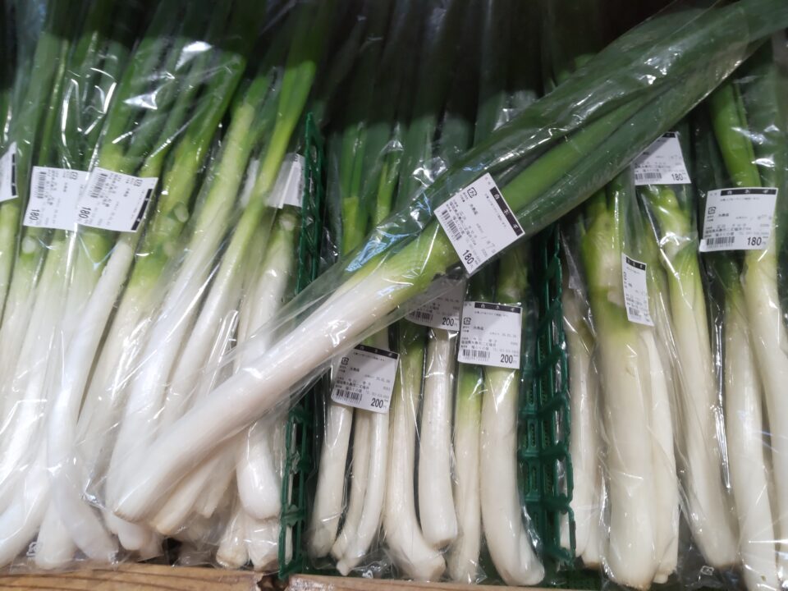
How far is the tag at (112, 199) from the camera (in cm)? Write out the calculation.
Edges: (80, 196), (146, 208)
Physical span: about 6.1 cm
Apparent span = sqrt((146 - 80)^2 + (208 - 196)^2) = 67 px
Focal length: about 550 px
Distance from the camera = focal length * physical span / apparent span = 550 * 6.1 / 67 = 50.1 cm
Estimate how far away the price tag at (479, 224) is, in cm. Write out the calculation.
Edges: (459, 190), (497, 254)
Physical span: about 5.9 cm
Apparent span = sqrt((497 - 459)^2 + (254 - 190)^2) = 74 px
Distance from the camera = focal length * physical span / apparent span = 550 * 5.9 / 74 = 43.9 cm
